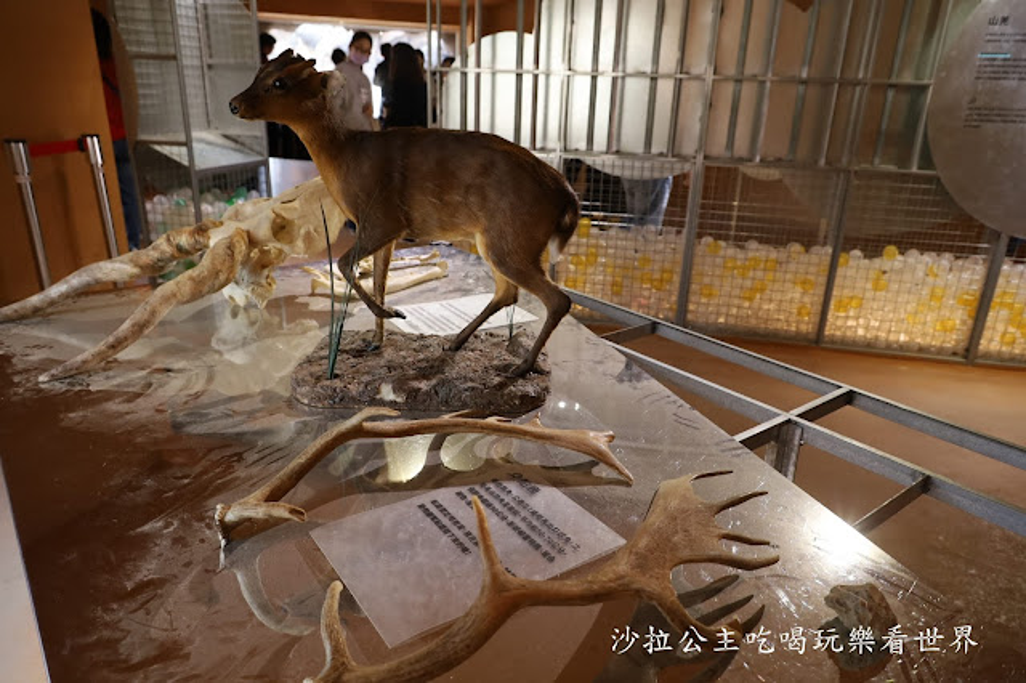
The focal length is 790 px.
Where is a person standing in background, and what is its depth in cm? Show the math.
Location: (117, 129)
Endpoints: (95, 10), (137, 247)
Span in the image = sqrt((137 - 95)^2 + (247 - 10)^2) = 241 px
Real span ≈ 124.5 cm
Depth = focal length * real span / span in the image = 790 * 124.5 / 241 = 408.1 cm
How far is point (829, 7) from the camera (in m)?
3.754
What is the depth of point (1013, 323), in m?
4.021
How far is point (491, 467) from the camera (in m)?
1.712
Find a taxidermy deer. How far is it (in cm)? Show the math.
Location: (425, 191)
Endpoints: (252, 85), (569, 300)
Span in the image = sqrt((569 - 252)^2 + (300 - 85)^2) = 383 px
Real span ≈ 93.0 cm
Depth = focal length * real span / span in the image = 790 * 93.0 / 383 = 191.8 cm
